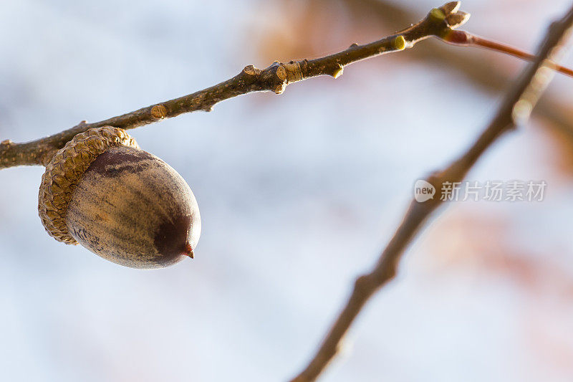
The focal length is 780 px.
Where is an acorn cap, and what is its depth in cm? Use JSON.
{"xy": [72, 173], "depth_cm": 10.9}
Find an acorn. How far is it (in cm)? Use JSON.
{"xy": [118, 201], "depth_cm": 10.3}
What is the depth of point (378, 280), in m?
0.083
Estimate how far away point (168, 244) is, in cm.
10.3
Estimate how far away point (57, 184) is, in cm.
10.9
